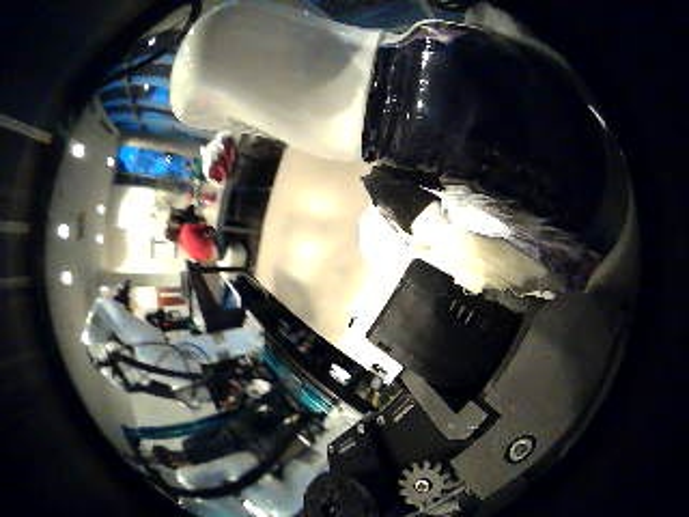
Q: Any idea how far the point at (x=261, y=337) is from the point at (x=276, y=227)? Give it in m. Tell me briefly.
A: 0.40 m
Q: What's the range from the camera to the point at (x=276, y=227)? Give it in m. Answer in a sentence.
A: I'd say 0.57 m.
Q: how about the point at (x=209, y=171), is it farther than 2.2 m from the camera
Reply YES or NO.
A: NO.
Q: Please tell me the depth of the point at (x=285, y=169) as seen from the camera. Give it in m. Tell me briefly.
A: 0.56 m, roughly.
Q: distance the point at (x=259, y=337) and the point at (x=233, y=304)
Give it in m. Tell me briefly.
A: roughly 0.54 m
Q: Estimate the distance from the camera to the point at (x=233, y=304). Give it in m. Answer in a sentence.
A: Its depth is about 0.88 m.
Q: From where this photo was taken, how far away is the point at (x=259, y=337)? Give it in m. Answer in a sentence.
A: I'd say 0.50 m.
